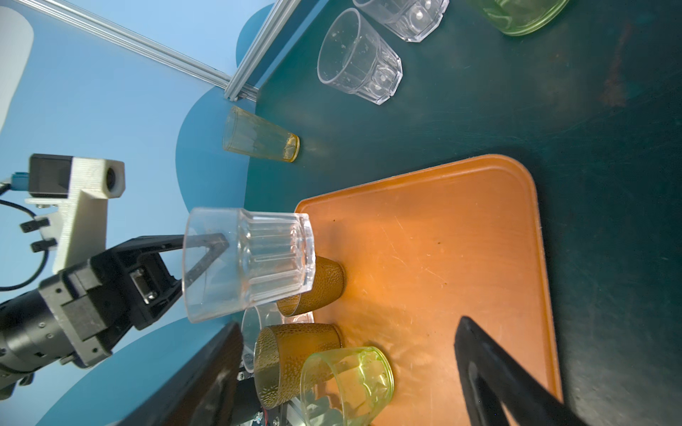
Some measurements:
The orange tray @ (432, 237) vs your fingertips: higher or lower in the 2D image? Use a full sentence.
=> The orange tray @ (432, 237) is higher in the 2D image.
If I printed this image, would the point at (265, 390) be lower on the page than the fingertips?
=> Yes.
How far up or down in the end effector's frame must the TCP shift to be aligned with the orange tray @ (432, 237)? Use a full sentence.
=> In the gripper's frame, the vertical correction needed to align with the orange tray @ (432, 237) is 6.2 cm down.
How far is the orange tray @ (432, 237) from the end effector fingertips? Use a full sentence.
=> The gap between the jaw tips and the orange tray is about 18.3 cm.
